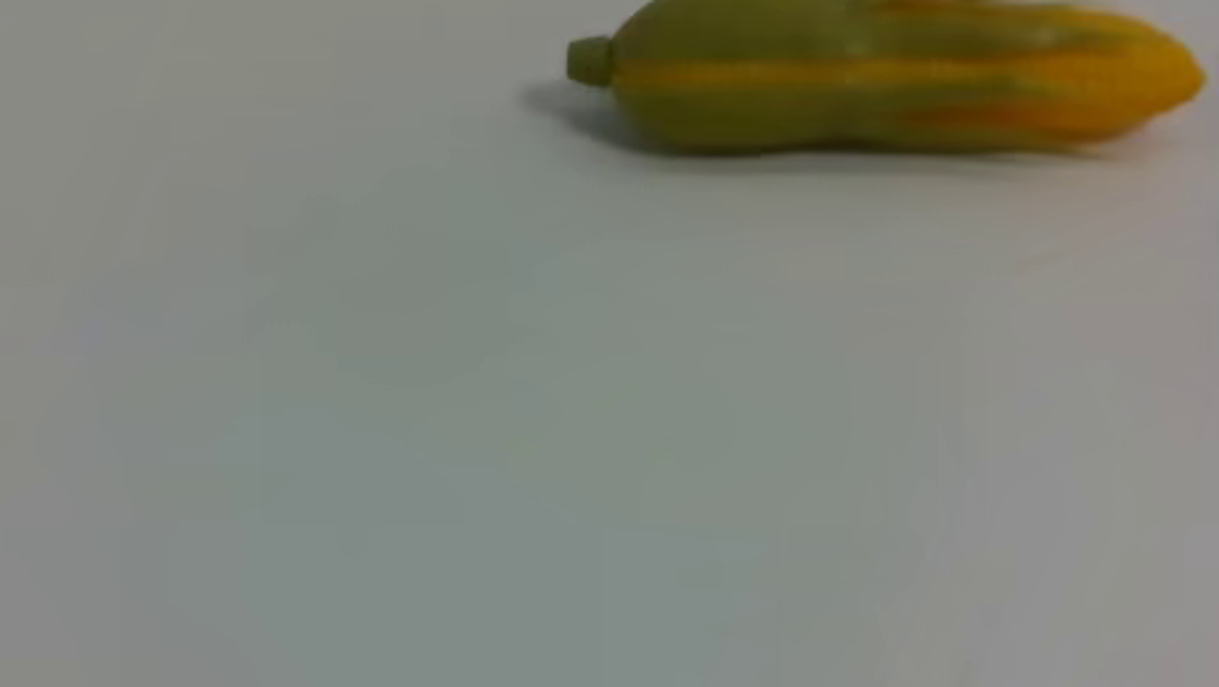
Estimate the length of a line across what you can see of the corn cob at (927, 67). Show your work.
Actual span ≈ 18.5 cm
Edges: (568, 73), (1199, 63)
Apparent span = sqrt((1199 - 568)^2 + (73 - 63)^2) = 631 px
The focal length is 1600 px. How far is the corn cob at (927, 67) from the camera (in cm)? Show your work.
Distance = focal length * actual span / apparent span = 1600 * 18.5 / 631 = 46.9 cm
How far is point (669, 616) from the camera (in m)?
0.391
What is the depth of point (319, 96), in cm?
52.3
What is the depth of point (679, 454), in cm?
42.4
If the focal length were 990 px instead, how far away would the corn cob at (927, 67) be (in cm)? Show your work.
Distance = focal length * actual span / apparent span = 990 * 18.5 / 631 = 29.0 cm
